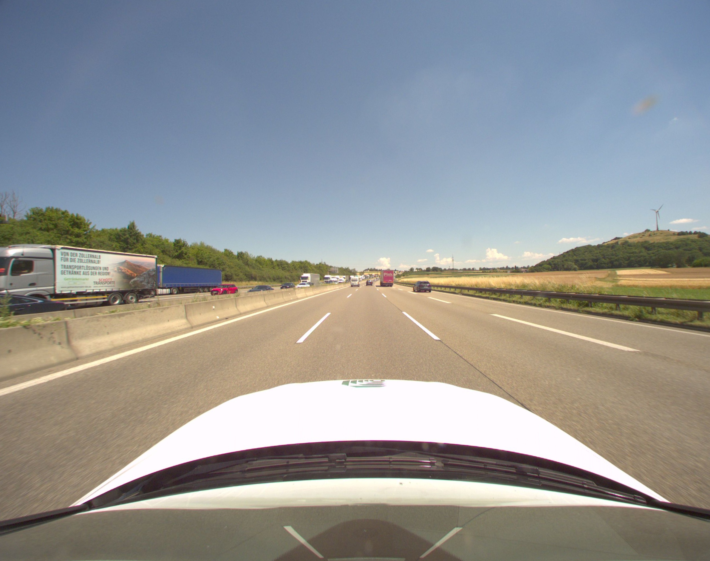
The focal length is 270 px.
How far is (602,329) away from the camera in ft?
26.0

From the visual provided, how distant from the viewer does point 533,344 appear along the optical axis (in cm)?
616

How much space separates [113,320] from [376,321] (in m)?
7.36

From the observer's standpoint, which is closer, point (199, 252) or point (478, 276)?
point (478, 276)

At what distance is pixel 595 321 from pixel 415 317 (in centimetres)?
622

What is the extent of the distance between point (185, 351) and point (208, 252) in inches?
2898

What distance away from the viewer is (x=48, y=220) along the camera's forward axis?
36863mm

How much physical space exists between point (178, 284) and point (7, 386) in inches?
1531

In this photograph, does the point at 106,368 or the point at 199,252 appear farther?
the point at 199,252

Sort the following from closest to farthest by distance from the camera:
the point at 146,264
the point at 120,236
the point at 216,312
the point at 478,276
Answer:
the point at 216,312
the point at 146,264
the point at 478,276
the point at 120,236

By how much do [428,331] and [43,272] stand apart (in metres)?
21.2

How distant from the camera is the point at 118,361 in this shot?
5.21 metres

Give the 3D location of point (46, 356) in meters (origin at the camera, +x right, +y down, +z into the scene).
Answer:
(-5.77, 1.41, 4.89)

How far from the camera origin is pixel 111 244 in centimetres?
4665

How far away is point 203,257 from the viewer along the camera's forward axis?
66.3m

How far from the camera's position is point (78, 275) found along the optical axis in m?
16.7

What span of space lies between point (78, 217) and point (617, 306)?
196ft

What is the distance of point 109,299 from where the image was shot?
18960mm

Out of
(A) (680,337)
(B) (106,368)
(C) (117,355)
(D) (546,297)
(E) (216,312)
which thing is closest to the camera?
(B) (106,368)

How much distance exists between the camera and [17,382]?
4191 millimetres

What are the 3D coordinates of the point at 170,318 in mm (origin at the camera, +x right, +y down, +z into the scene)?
(-5836, 1205, 8189)

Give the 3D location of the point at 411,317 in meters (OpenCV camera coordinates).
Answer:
(2.08, 1.53, 10.64)

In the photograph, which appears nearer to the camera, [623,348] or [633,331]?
[623,348]
